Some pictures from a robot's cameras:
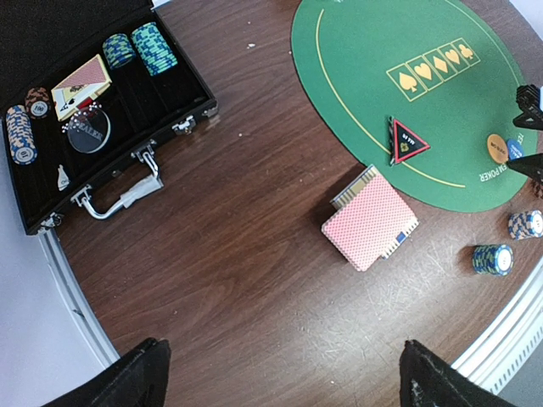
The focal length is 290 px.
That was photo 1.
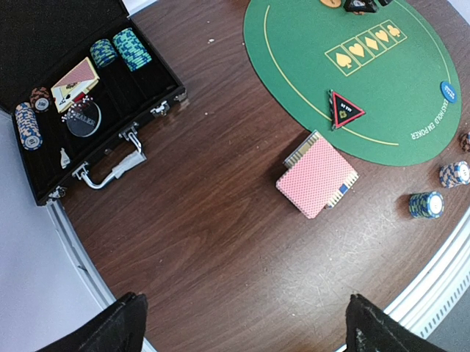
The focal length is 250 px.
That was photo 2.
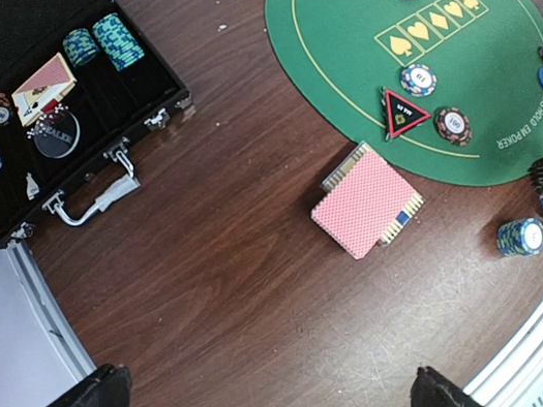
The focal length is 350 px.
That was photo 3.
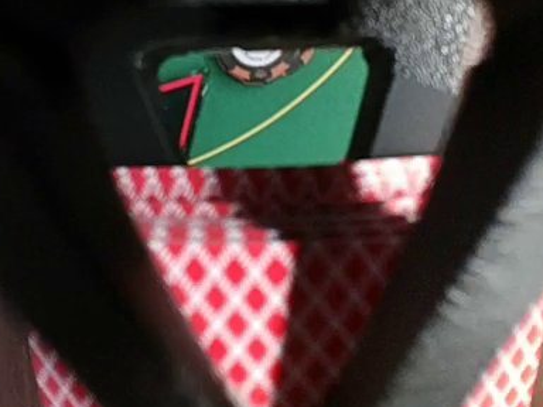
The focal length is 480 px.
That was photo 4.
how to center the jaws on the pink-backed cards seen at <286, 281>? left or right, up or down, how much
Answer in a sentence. To point right at the pink-backed cards seen at <286, 281>, I need to shift 0.1 cm to the left and 5.8 cm up.
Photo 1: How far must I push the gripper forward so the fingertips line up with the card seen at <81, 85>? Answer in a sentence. Projected onto the approach axis, the distance from the fingertips to the card seen at <81, 85> comes to 28.0 cm.
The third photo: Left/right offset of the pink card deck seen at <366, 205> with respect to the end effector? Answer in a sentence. The side-to-side move that centers the gripper on the pink card deck seen at <366, 205> is 9.5 cm to the right.
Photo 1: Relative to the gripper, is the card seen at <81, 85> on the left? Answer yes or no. Yes.
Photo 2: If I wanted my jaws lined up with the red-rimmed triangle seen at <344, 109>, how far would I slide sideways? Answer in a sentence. The lateral shift required before the jaws line up with the red-rimmed triangle seen at <344, 109> is 15.3 cm to the right.
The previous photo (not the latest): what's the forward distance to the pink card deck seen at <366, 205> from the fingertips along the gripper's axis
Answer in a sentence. Depth-wise, along the approach, the pink card deck seen at <366, 205> lies in front of the fingers by 23.2 cm.
